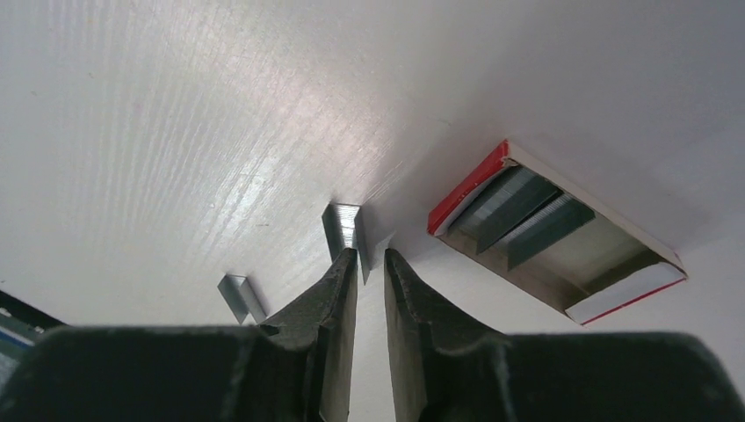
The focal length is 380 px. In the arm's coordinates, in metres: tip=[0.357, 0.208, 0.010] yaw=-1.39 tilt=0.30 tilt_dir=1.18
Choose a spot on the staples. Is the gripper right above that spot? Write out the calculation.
Staples: pixel (343, 230)
Where the gripper would land: (373, 249)
Gap right in the picture ≈ -0.012 m
Gap up in the picture ≈ 0.009 m
Picture right, in the arm's axes = (cos(yaw), sin(yaw)) = (cos(-1.39), sin(-1.39)) = (0.180, -0.984)
Picture up, in the arm's axes = (-sin(yaw), cos(yaw)) = (0.984, 0.180)
Move = gap right · picture right + gap up · picture up = -0.012 · (0.180, -0.984) + 0.009 · (0.984, 0.180) = (0.007, 0.013) m
Target = tip + move = (0.357, 0.208) + (0.007, 0.013) = (0.364, 0.221) m
Distance to move = √(0.007² + 0.013²) = 0.015 m
Lined up (within 0.02 m)? 0.015 < 0.02, so yes
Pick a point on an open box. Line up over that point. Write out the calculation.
Open box: pixel (553, 234)
Where the gripper would land: (373, 249)
Gap right in the picture ≈ 0.059 m
Gap up in the picture ≈ 0.031 m
Picture right, in the arm's axes = (cos(yaw), sin(yaw)) = (cos(-1.39), sin(-1.39)) = (0.180, -0.984)
Picture up, in the arm's axes = (-sin(yaw), cos(yaw)) = (0.984, 0.180)
Move = gap right · picture right + gap up · picture up = 0.059 · (0.180, -0.984) + 0.031 · (0.984, 0.180) = (0.041, -0.052) m
Target = tip + move = (0.357, 0.208) + (0.041, -0.052) = (0.398, 0.156) m
Distance to move = √(0.041² + (-0.052)²) = 0.066 m
Lined up to begin with (within 0.02 m)? 0.066 ≥ 0.02, so no
